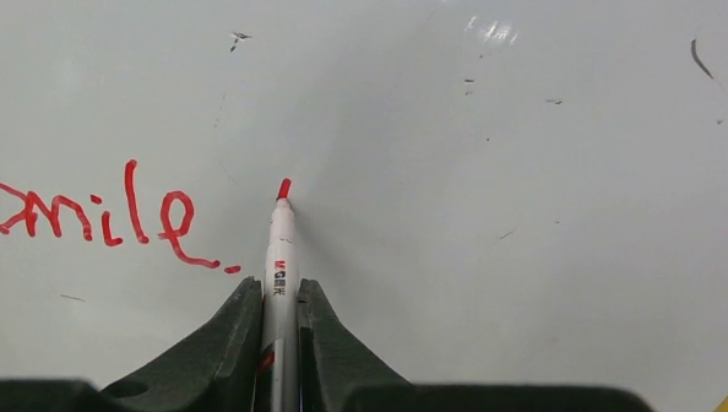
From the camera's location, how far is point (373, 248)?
0.634ft

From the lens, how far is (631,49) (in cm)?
15.9

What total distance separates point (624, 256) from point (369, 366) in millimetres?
136

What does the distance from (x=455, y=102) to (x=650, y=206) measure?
0.073 metres

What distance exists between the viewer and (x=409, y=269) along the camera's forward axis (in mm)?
197

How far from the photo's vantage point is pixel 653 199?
0.180 meters

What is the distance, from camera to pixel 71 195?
0.622ft

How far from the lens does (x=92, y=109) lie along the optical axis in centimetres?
17.2

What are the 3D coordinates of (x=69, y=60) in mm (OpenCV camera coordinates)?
(-97, -48, 164)

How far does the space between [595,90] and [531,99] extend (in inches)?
0.70

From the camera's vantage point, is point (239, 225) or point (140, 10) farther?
point (239, 225)

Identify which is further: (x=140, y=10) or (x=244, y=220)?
(x=244, y=220)

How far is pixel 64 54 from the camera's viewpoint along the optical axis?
0.534 feet

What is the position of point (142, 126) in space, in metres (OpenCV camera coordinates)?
(-0.076, -0.027, 0.174)

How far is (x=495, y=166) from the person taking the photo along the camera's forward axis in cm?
17.6

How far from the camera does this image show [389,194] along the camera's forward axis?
0.182m

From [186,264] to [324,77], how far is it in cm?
9.3

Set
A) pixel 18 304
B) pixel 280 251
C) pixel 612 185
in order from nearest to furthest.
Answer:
pixel 280 251 < pixel 612 185 < pixel 18 304

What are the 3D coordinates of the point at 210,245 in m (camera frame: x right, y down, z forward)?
(-0.059, 0.015, 0.197)

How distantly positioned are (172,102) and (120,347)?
12.5 centimetres

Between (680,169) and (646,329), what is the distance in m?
0.064

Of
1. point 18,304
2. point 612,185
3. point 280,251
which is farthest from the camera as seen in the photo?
point 18,304
